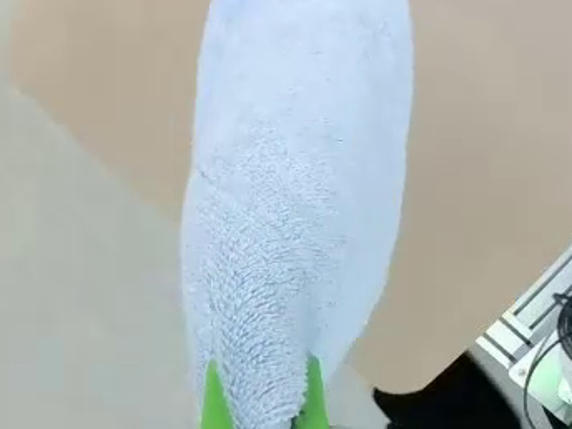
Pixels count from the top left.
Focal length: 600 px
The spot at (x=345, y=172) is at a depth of 16.7 centimeters.
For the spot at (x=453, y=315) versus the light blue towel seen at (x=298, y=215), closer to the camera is the light blue towel seen at (x=298, y=215).
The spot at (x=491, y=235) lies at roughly 54.6 centimeters from the camera.
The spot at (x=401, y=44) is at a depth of 19.3 centimeters.
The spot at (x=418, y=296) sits 58.1 centimeters from the camera.
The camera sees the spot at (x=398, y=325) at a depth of 59.4 centimeters.
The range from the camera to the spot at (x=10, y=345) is 187.0 centimeters.
